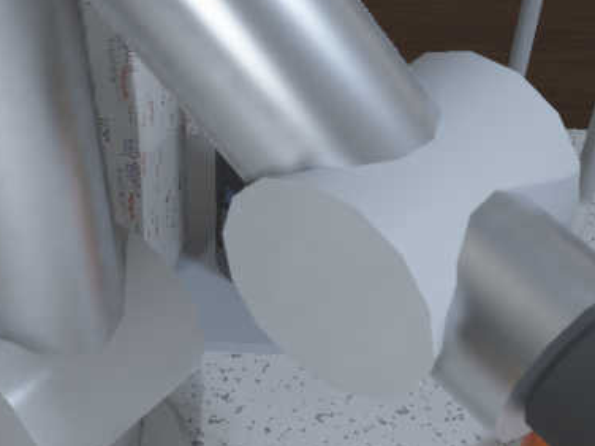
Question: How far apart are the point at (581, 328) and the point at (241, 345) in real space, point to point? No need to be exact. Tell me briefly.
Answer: Straight line: 29 cm.

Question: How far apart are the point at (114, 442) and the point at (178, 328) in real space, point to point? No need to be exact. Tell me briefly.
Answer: Straight line: 6 cm.

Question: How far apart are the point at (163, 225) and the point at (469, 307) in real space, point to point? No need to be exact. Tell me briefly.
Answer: Straight line: 28 cm.

